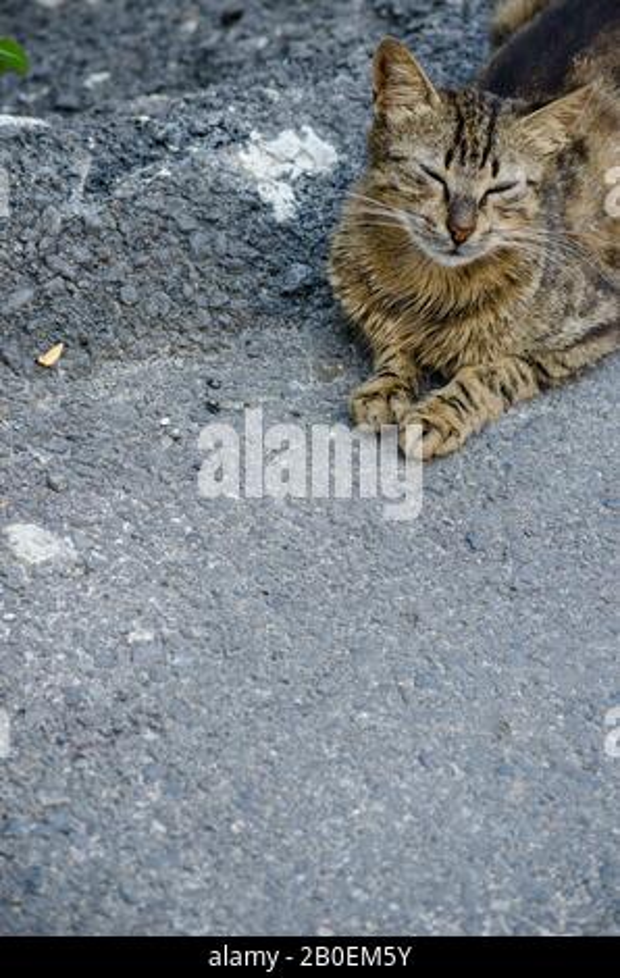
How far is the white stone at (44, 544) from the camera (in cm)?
371.9
